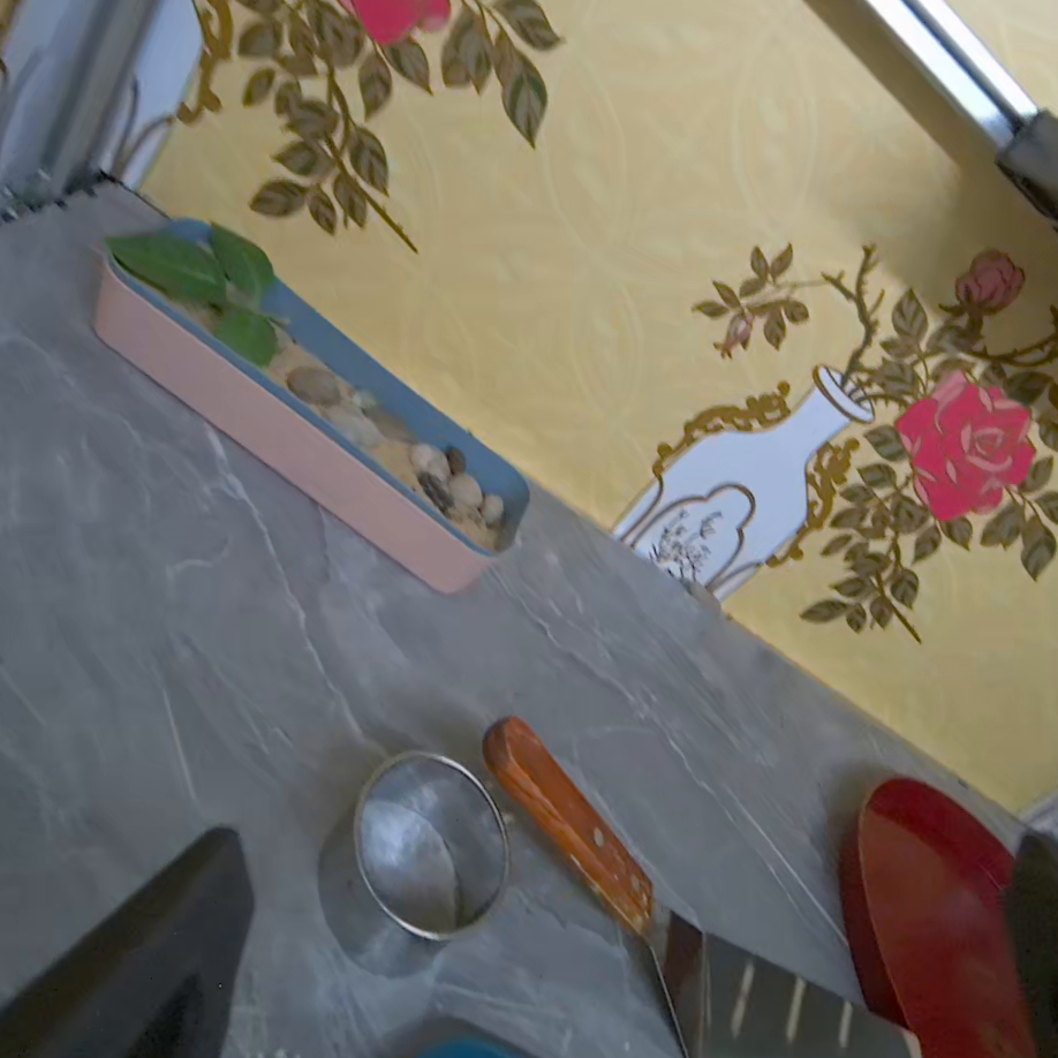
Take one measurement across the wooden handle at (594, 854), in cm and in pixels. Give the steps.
Real size ≈ 11.9 cm
Edges: (493, 726), (649, 925)
Apparent size = sqrt((649 - 493)^2 + (925 - 726)^2) = 253 px
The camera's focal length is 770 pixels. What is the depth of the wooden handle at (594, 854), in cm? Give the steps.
Distance = focal length * real size / apparent size = 770 * 11.9 / 253 = 36.2 cm
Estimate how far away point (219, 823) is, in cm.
30.1
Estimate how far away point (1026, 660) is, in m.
0.736
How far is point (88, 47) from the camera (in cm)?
48.2
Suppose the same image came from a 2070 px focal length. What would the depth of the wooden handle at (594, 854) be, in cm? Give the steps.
Distance = focal length * real size / apparent size = 2070 * 11.9 / 253 = 97.4 cm
